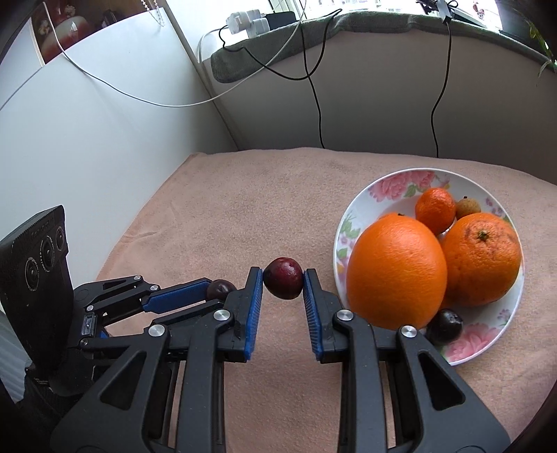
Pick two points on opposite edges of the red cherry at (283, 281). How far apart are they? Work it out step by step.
True span ~ 2.4 cm
Edges: (283, 257), (283, 299)
Span in pixels = 299 - 257 = 42 px
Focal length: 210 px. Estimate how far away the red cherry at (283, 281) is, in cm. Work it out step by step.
Distance = focal length * true span / span in pixels = 210 * 2.4 / 42 = 12.0 cm
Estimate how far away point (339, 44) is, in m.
0.257
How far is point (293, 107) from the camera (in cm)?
39.9
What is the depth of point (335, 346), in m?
0.064
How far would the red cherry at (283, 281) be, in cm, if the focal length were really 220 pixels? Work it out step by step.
Distance = focal length * true span / span in pixels = 220 * 2.4 / 42 = 12.6 cm
